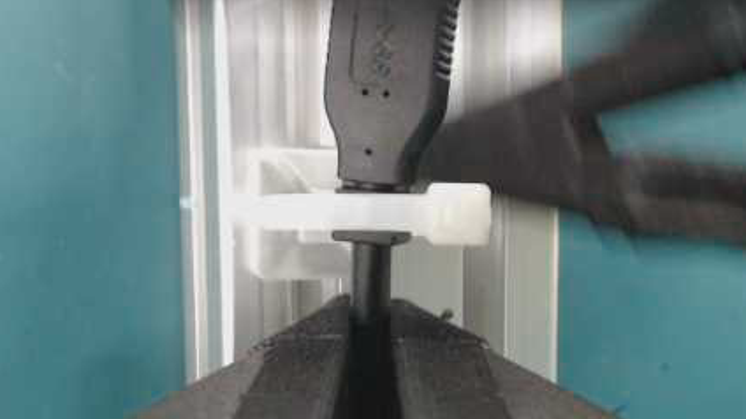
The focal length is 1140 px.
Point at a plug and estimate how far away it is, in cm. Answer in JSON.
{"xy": [389, 74], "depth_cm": 15.1}
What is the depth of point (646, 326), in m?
0.234
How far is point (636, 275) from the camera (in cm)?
23.2
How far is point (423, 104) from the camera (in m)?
0.151
